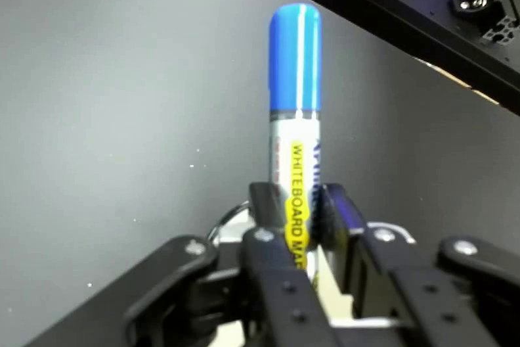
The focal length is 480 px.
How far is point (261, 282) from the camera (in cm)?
9.9
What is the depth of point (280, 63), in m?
0.175
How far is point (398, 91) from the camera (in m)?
0.404
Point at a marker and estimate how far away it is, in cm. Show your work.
Pixel: (295, 22)
Opposite edges: (270, 141), (319, 141)
Size in the image = 319 - 270 = 49 px
Physical size ≈ 1.8 cm
Depth = focal length * physical size / size in the image = 480 * 1.8 / 49 = 17.6 cm
